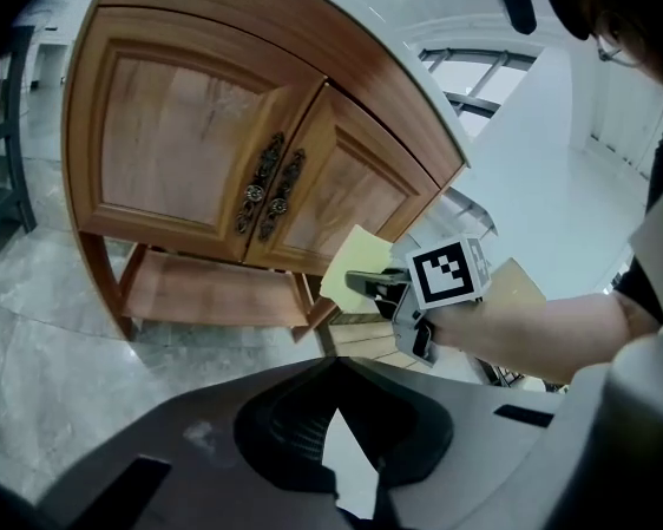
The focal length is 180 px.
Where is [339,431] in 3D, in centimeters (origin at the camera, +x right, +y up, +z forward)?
(2.8, -62.8, 52.2)

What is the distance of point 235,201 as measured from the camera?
0.684 ft

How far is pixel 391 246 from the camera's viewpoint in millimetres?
261

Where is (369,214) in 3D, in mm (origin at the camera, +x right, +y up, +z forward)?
(69, 92, 312)

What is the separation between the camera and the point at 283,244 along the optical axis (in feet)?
0.98

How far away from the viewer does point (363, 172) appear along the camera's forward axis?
0.25 m

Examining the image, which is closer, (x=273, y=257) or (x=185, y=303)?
(x=273, y=257)

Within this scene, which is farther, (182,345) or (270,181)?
(182,345)

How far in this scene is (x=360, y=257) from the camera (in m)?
0.28

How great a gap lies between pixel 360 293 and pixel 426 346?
0.388 ft

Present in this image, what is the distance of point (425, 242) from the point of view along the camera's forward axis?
7.092 ft

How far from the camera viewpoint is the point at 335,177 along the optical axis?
9.47 inches

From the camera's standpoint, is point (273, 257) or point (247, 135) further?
point (273, 257)

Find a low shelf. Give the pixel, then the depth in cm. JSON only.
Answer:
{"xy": [207, 300], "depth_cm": 44.4}

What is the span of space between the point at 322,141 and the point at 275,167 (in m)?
0.07

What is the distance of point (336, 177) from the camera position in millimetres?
241

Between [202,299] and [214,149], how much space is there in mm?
428

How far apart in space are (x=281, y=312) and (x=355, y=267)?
14.99 inches
